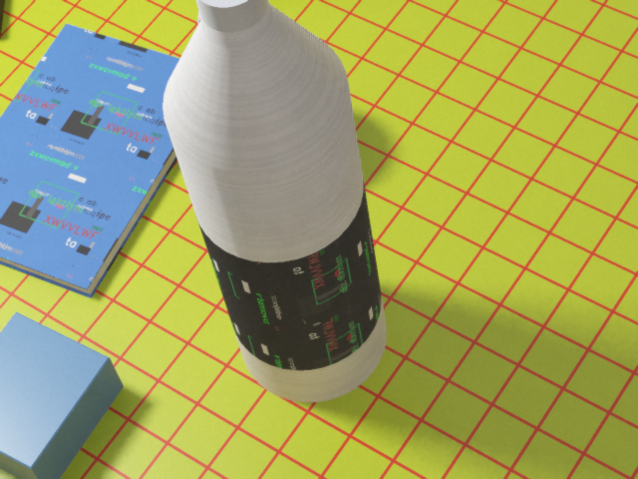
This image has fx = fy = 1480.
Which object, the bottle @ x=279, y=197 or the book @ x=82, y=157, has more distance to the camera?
The book
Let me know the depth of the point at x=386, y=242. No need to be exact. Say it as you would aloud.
Ninety-two centimetres
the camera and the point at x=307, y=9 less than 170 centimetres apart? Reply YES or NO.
YES
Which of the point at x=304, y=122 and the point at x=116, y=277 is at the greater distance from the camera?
The point at x=116, y=277
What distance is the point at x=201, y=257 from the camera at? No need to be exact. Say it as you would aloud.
Ninety-three centimetres
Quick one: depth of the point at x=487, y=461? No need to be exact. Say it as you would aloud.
Eighty-three centimetres
